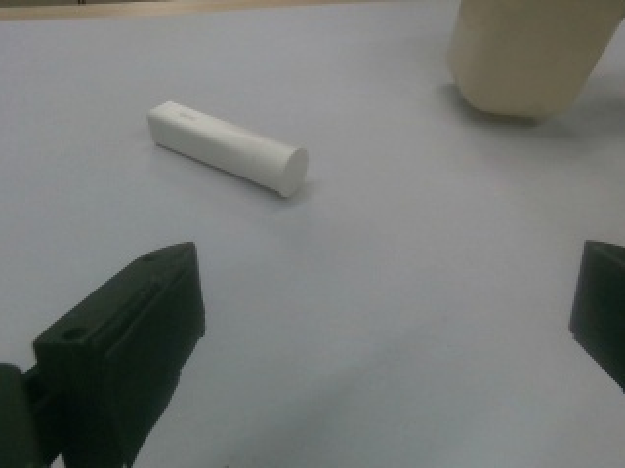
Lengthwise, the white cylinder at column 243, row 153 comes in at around 3.5 inches.
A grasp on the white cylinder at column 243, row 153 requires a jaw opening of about 0.9 inches.
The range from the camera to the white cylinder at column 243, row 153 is 8.2 inches.
